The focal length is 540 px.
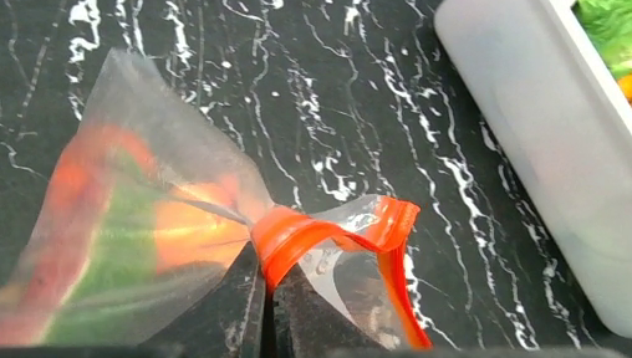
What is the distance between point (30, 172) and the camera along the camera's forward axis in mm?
364

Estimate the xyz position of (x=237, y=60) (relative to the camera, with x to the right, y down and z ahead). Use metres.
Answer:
(-0.069, -0.103, 0.464)

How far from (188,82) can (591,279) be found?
1.325 feet

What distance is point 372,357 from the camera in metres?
0.04

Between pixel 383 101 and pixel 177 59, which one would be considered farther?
pixel 383 101

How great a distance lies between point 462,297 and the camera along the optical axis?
0.48 meters

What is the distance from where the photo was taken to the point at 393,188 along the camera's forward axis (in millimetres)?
486

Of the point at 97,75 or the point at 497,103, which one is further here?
the point at 497,103

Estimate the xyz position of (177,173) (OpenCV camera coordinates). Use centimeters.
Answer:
(-10.4, -0.4, 39.5)

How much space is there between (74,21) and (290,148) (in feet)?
0.66

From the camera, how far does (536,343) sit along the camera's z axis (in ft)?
1.62

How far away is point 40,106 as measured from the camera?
382mm

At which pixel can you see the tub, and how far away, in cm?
(555, 160), 48.8 cm

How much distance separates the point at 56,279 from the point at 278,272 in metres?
0.28

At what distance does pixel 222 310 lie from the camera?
95 mm

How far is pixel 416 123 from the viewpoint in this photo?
1.708 ft

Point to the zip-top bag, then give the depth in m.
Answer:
(120,223), 0.360 m

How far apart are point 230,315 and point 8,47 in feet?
1.26

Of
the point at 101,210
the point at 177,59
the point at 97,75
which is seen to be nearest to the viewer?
the point at 101,210
